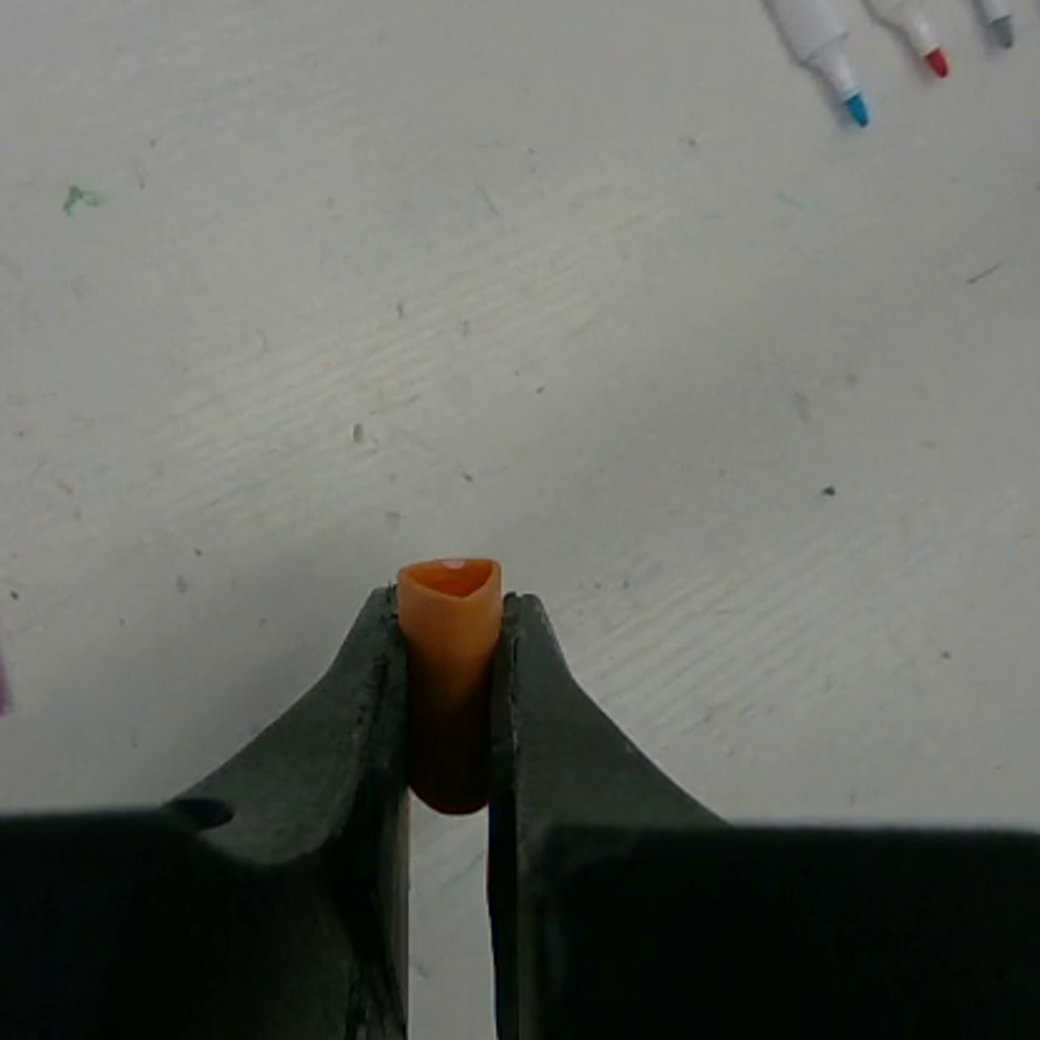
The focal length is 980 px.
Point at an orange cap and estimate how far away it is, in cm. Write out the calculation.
Position in the image: (449, 600)
Opposite edges: (449, 560), (449, 813)
Apparent size = 813 - 560 = 253 px
Physical size: about 3.2 cm
Distance = focal length * physical size / apparent size = 980 * 3.2 / 253 = 12.4 cm
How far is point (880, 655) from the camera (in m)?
0.224
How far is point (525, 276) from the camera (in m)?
0.209
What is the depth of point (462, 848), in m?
0.194
